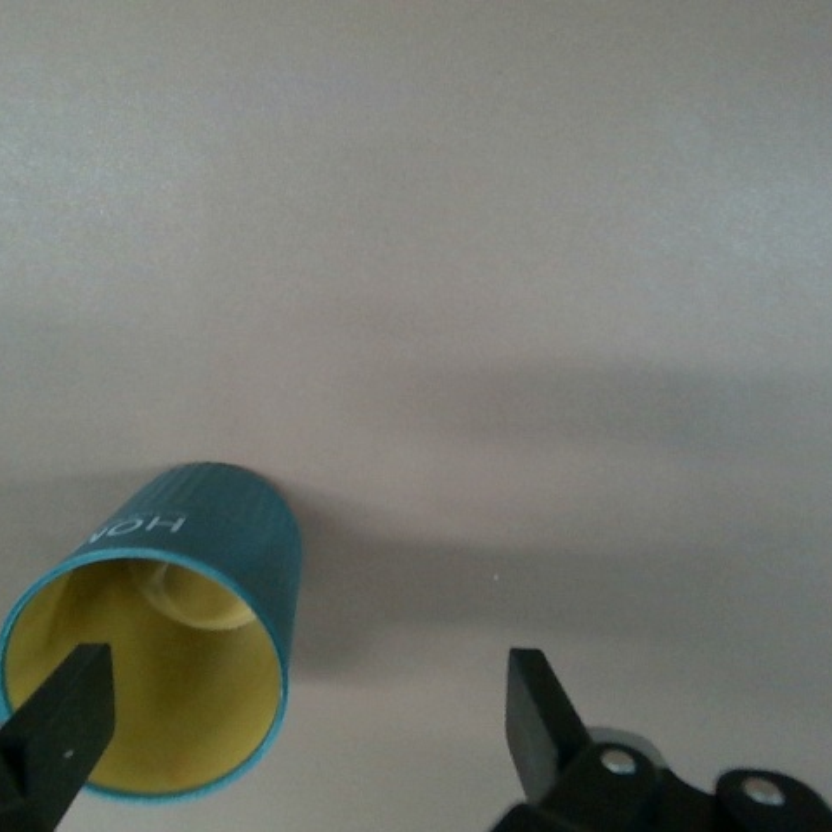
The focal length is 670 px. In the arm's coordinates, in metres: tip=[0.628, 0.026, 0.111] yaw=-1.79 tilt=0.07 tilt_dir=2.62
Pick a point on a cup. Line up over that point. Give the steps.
Cup: at (208, 645)
Where the gripper would land: (338, 512)
Error right in the picture ≈ -0.054 m
Error up in the picture ≈ -0.053 m
Picture right, in the arm's axes = (cos(yaw), sin(yaw)) = (cos(-1.79), sin(-1.79)) = (-0.217, -0.976)
Picture up, in the arm's axes = (-sin(yaw), cos(yaw)) = (0.976, -0.217)
Move = error right × picture right + error up × picture up = -0.054 × (-0.217, -0.976) + (-0.053) × (0.976, -0.217) = (-0.040, 0.064) m
Target = tip + move = (0.628, 0.026) + (-0.040, 0.064) = (0.588, 0.090) m
Distance to move = √((-0.040)² + 0.064²) = 0.075 m
Lined up already (within 0.02 m)? 0.075 ≥ 0.02, so no
